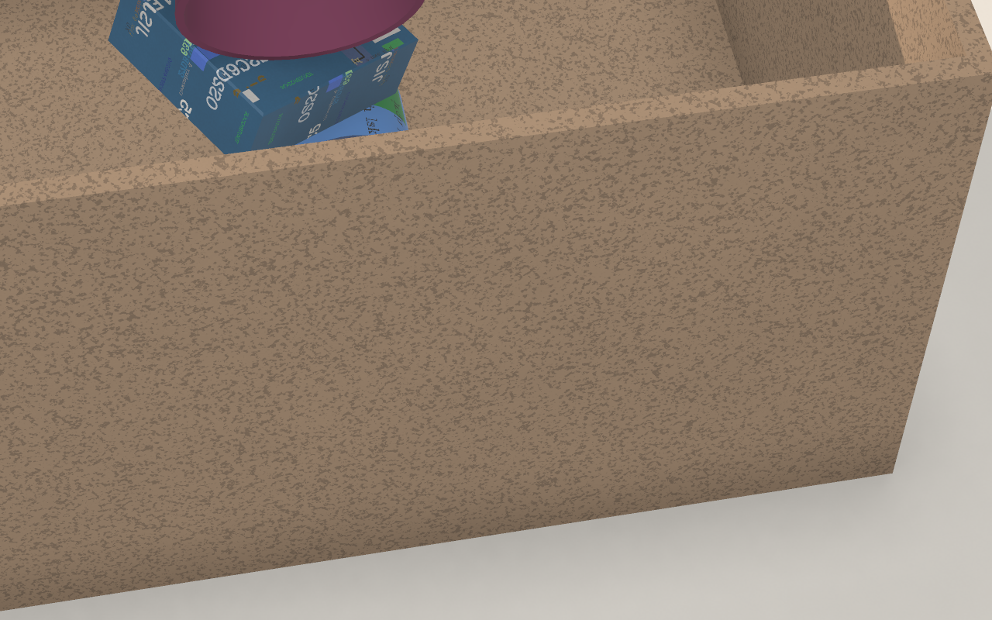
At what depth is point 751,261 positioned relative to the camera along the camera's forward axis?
817 mm

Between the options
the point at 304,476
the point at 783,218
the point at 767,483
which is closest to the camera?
the point at 783,218

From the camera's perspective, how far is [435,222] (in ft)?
2.525

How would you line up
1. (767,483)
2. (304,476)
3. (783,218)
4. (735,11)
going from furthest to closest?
(735,11)
(767,483)
(304,476)
(783,218)

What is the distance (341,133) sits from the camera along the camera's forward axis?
3.145ft

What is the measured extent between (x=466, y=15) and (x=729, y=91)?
0.326 meters

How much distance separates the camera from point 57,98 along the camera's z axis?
103.6 cm

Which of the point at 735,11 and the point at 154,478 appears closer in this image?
the point at 154,478

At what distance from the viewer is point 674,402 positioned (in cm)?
87.4

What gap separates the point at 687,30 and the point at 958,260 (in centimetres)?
15.4

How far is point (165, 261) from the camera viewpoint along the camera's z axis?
2.491 feet

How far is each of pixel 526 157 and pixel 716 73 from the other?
1.030 ft

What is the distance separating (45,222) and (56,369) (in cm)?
7.2

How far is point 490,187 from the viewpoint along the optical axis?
2.497ft

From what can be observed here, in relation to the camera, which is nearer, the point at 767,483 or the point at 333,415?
the point at 333,415

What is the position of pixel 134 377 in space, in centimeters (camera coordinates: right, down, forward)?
(-11.3, 2.1, 80.3)

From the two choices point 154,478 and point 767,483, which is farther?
point 767,483

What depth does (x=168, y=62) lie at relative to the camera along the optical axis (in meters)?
0.926

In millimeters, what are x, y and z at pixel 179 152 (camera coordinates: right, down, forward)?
(-126, -63, 1020)

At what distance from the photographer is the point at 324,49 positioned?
922 mm

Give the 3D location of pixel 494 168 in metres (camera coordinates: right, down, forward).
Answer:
(0.000, -0.042, 0.754)

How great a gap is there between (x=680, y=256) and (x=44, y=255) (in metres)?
0.199

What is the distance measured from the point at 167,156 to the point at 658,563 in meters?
0.263
